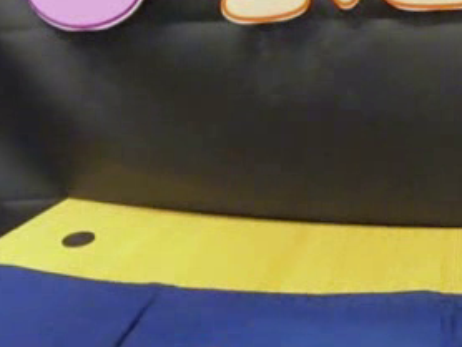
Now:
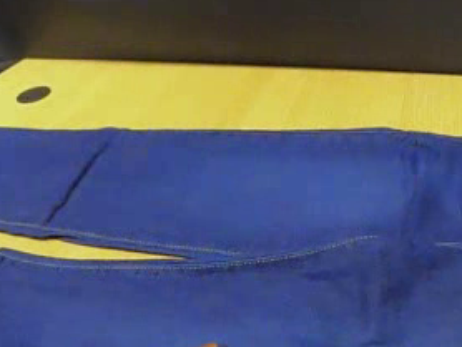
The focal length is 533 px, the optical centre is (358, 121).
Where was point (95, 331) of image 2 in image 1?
out of view
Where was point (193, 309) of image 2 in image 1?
out of view
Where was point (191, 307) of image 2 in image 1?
out of view
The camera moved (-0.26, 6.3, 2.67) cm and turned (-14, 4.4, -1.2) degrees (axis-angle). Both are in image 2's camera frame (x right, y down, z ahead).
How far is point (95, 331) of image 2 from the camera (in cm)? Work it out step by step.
Same point in image 1: out of view, so can't triangulate
Estimated depth ≈ 33.1 cm
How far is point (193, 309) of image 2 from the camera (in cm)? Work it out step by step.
Same point in image 1: out of view, so can't triangulate
Estimated depth ≈ 35.7 cm
